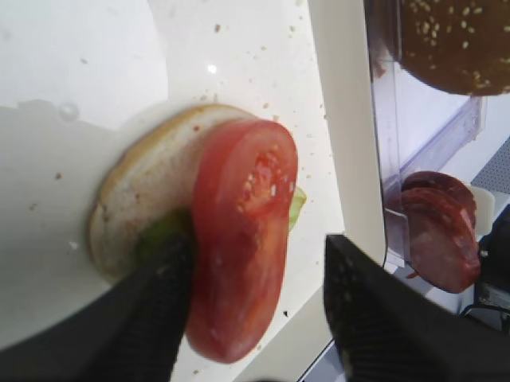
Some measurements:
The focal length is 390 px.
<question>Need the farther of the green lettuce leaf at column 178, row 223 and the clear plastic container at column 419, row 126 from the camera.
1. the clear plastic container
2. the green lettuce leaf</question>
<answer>1</answer>
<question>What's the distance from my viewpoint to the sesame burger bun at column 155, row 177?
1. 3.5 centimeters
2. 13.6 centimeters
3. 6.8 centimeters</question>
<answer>2</answer>
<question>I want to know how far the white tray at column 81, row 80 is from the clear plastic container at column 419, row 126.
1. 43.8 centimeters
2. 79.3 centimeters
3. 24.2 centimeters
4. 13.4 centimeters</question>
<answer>3</answer>
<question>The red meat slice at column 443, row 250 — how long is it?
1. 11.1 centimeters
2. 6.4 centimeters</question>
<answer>2</answer>
